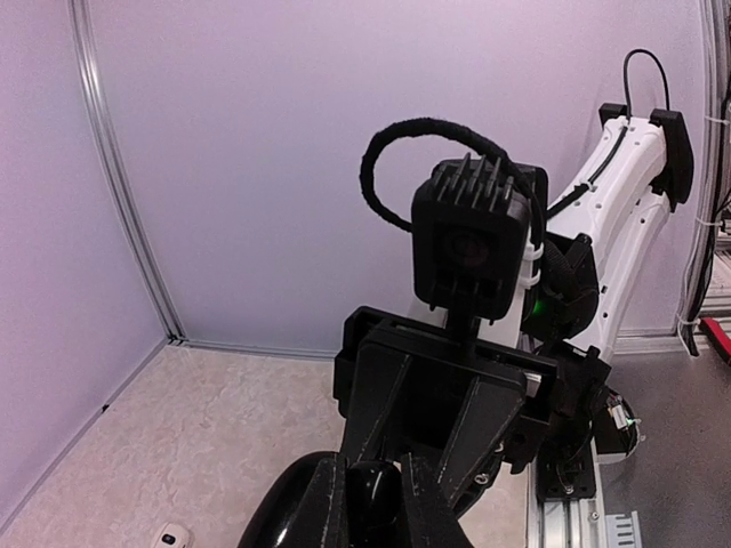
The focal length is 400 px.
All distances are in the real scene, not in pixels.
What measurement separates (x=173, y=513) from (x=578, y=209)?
56.9 centimetres

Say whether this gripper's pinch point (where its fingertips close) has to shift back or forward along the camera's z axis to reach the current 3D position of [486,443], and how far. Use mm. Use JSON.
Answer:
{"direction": "forward", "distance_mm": 30}

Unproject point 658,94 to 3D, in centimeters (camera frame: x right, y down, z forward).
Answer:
(39.6, -24.5, 40.9)

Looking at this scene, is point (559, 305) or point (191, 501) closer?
point (559, 305)

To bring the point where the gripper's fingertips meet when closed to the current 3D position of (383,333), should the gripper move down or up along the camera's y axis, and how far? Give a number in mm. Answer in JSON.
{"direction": "up", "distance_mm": 26}

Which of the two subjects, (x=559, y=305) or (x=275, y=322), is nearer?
(x=559, y=305)

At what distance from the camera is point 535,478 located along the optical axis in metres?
0.40

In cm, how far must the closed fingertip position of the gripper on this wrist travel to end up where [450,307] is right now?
6.6

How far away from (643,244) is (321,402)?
0.48 metres

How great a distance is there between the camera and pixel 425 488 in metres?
0.08

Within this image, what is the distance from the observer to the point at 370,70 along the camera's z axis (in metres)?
0.51

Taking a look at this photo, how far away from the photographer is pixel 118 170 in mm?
677

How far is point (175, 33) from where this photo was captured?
53.7cm

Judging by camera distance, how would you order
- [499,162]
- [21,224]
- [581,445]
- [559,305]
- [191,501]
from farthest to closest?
[21,224], [191,501], [581,445], [559,305], [499,162]

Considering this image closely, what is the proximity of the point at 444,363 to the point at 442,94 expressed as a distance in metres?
0.45

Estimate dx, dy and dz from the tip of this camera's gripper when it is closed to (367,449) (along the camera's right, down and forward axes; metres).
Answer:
(-0.001, 0.007, 0.031)

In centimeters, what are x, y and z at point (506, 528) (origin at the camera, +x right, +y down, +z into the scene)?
(14.9, 27.0, 35.5)

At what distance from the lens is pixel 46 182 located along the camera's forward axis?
0.54m

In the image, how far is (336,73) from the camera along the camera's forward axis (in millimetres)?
521

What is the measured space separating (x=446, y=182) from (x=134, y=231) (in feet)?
2.62

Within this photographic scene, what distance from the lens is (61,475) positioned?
0.47 m

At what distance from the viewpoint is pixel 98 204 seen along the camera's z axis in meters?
0.66

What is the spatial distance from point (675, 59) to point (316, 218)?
0.59m

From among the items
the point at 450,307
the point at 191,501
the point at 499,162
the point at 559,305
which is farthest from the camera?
the point at 191,501

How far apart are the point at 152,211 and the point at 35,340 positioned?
1.114ft

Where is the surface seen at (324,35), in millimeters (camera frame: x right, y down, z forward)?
(-58, -335, 496)
